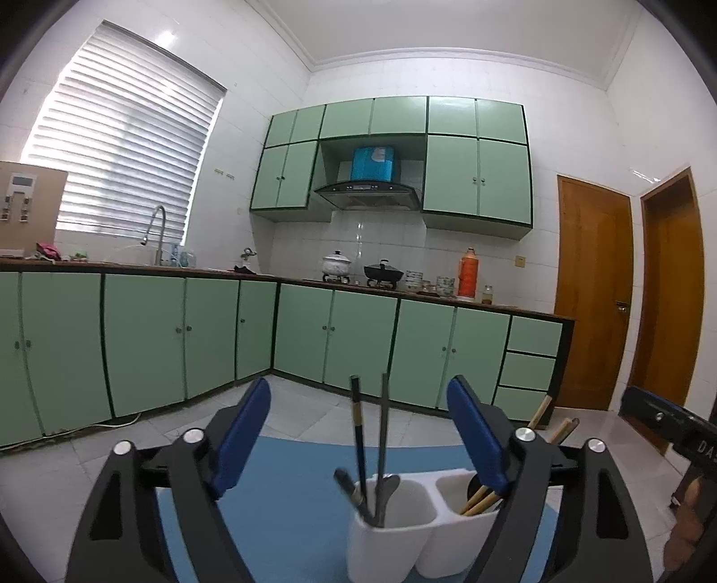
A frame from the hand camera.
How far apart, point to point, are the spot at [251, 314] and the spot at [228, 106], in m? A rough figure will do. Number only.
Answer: 1.8
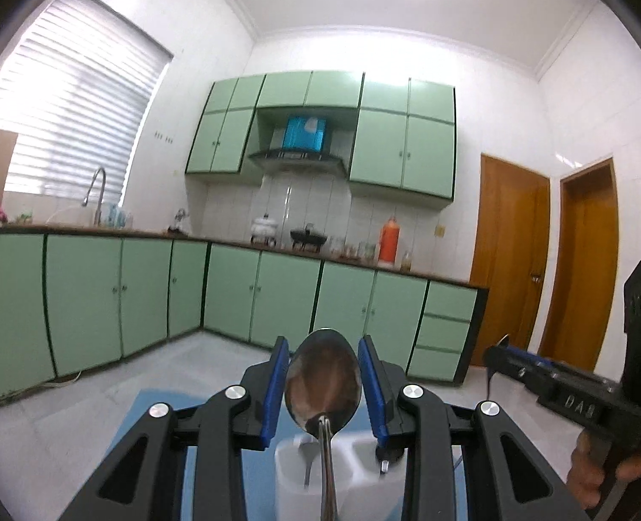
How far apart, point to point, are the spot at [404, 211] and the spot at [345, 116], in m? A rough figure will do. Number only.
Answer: 1.0
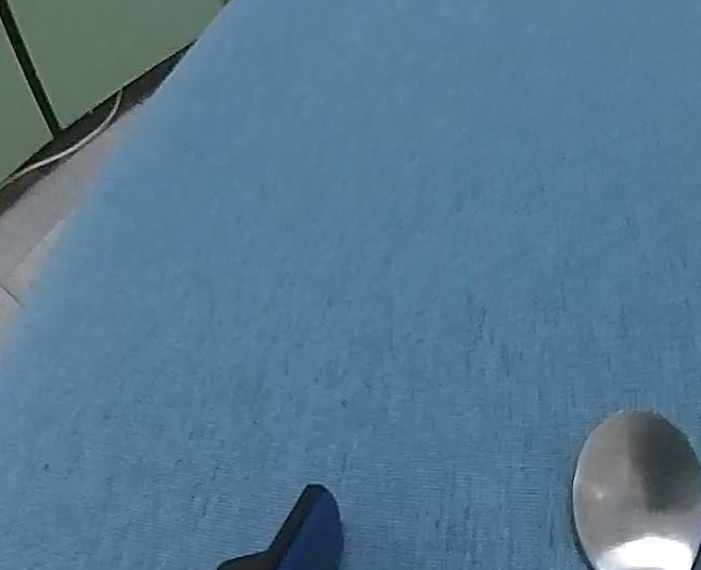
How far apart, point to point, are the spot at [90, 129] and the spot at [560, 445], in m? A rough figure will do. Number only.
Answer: 1.4
